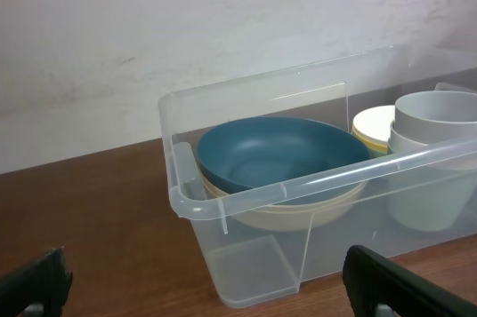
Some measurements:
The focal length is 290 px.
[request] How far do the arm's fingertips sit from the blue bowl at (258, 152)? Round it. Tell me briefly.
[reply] My estimate: 0.34 m.
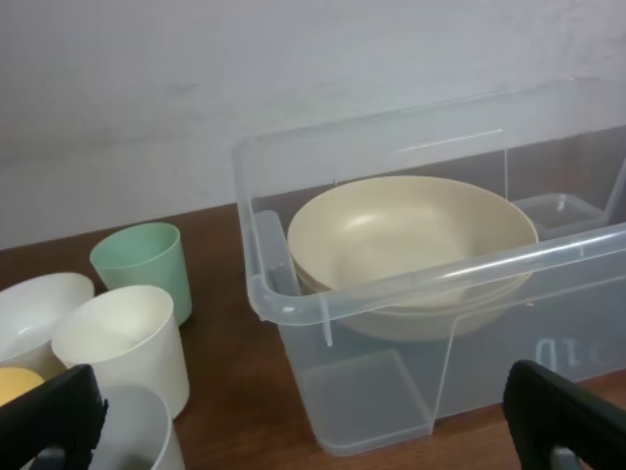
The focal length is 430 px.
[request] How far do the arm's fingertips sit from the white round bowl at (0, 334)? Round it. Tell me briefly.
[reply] My estimate: 0.42 m.
